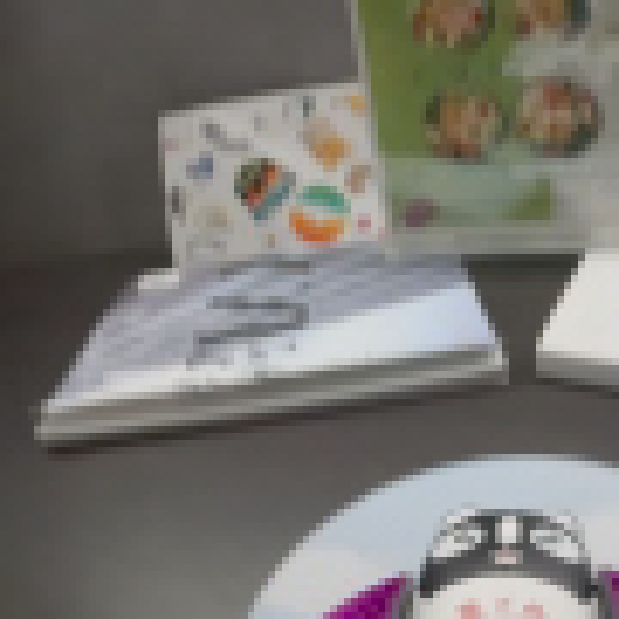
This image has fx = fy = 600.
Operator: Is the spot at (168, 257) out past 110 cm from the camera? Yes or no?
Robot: no
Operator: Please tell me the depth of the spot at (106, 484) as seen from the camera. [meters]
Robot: 0.326 m
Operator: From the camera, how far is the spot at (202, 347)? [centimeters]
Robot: 41.5 cm
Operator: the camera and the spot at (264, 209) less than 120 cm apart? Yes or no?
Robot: yes
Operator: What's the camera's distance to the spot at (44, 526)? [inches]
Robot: 11.9 in
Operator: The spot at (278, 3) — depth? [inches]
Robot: 20.1 in
